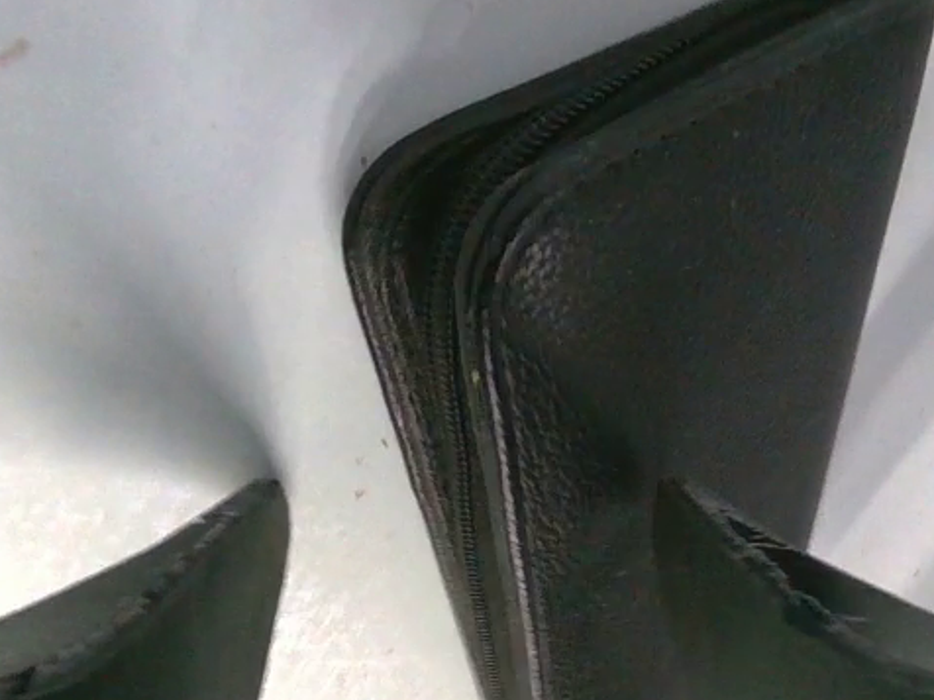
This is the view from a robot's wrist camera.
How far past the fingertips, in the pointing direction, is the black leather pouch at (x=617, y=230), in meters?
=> 0.016
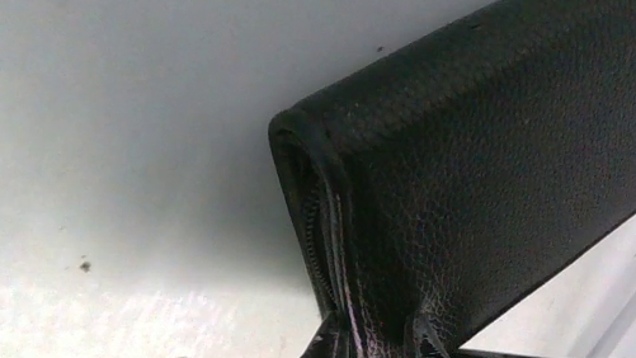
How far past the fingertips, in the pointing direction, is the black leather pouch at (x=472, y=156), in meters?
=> 0.021
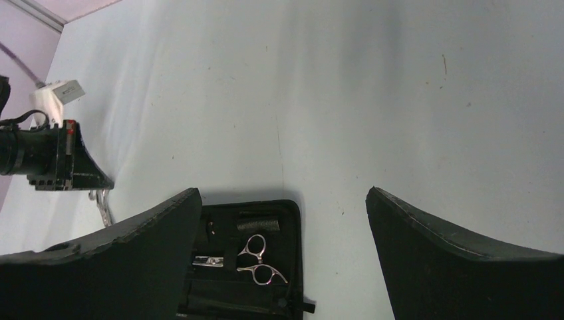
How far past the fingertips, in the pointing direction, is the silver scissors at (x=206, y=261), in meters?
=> 0.044
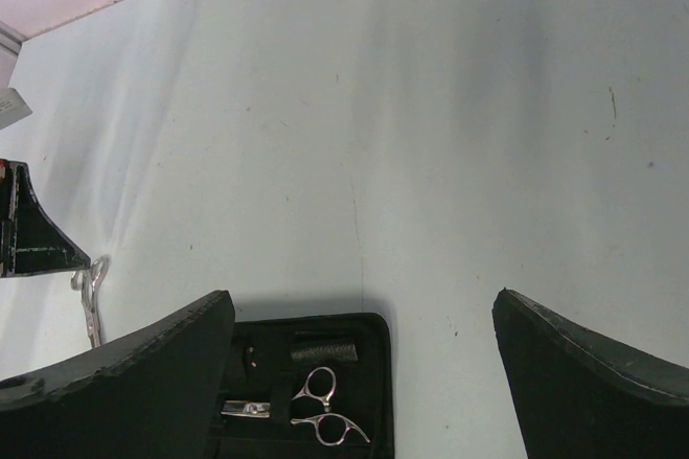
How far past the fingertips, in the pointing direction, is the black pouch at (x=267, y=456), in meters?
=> 0.010
